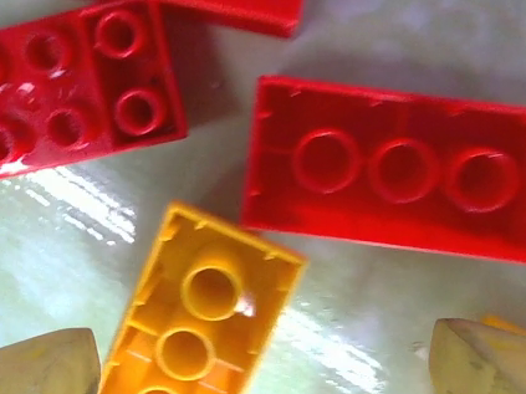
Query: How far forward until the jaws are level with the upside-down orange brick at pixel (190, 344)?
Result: Looks like 0.6 inches.
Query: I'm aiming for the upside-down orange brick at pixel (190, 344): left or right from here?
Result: It's left for the upside-down orange brick at pixel (190, 344).
